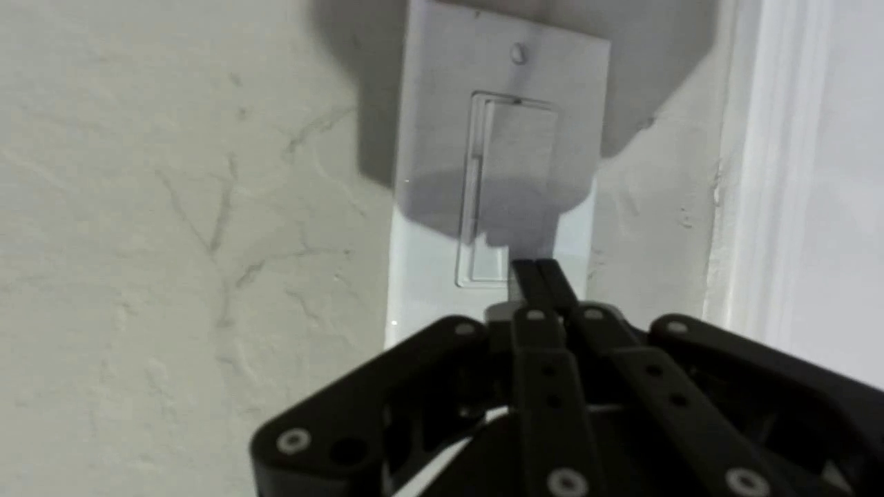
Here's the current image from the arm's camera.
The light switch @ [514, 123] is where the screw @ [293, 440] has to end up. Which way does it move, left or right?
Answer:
Right.
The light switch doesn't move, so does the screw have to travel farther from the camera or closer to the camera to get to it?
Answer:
Farther.
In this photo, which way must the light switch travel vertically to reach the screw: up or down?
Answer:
Down.
